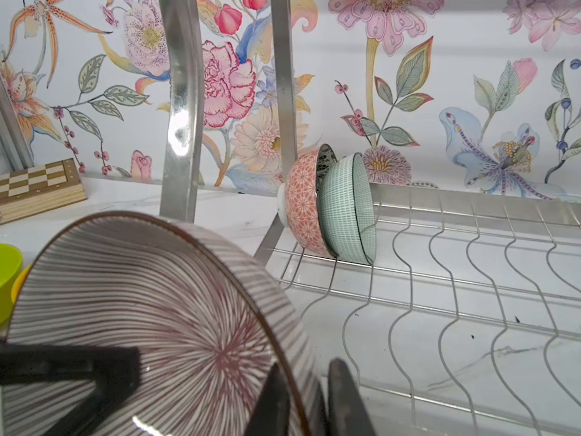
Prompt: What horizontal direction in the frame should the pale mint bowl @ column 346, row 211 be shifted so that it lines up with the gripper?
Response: Left

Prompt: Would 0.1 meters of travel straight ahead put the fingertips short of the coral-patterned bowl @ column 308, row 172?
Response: Yep

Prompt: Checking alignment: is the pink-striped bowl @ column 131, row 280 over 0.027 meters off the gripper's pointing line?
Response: Yep

